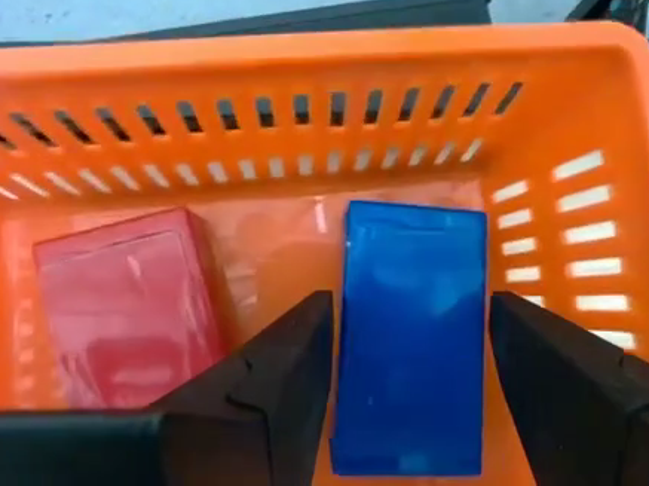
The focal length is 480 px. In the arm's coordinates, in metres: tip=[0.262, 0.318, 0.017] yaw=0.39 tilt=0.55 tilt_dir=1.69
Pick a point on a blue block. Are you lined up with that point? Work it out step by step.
Blue block: pixel (410, 329)
Spot straight below the gripper: (410, 307)
Gap right in the picture ≈ -0.003 m
Gap up in the picture ≈ -0.004 m
Picture right, in the arm's axes = (cos(yaw), sin(yaw)) = (cos(0.39), sin(0.39)) = (0.925, 0.380)
Picture up, in the arm's axes = (-sin(yaw), cos(yaw)) = (-0.380, 0.925)
Move = gap right × picture right + gap up × picture up = -0.003 × (0.925, 0.380) + (-0.004) × (-0.380, 0.925) = (-0.001, -0.005) m
Target = tip + move = (0.262, 0.318) + (-0.001, -0.005) = (0.261, 0.313) m
Distance to move = √((-0.001)² + (-0.005)²) = 0.005 m
Lined up (within 0.02 m)? 0.005 < 0.02, so yes
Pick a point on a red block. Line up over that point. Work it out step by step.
Red block: pixel (125, 308)
Spot straight below the gripper: (410, 307)
Gap right in the picture ≈ -0.065 m
Gap up in the picture ≈ 0.000 m
Picture right, in the arm's axes = (cos(yaw), sin(yaw)) = (cos(0.39), sin(0.39)) = (0.925, 0.380)
Picture up, in the arm's axes = (-sin(yaw), cos(yaw)) = (-0.380, 0.925)
Move = gap right × picture right + gap up × picture up = -0.065 × (0.925, 0.380) + 0.000 × (-0.380, 0.925) = (-0.060, -0.025) m
Target = tip + move = (0.262, 0.318) + (-0.060, -0.025) = (0.202, 0.293) m
Distance to move = √((-0.060)² + (-0.025)²) = 0.065 m
Lined up to begin with (within 0.02 m)? 0.065 ≥ 0.02, so no
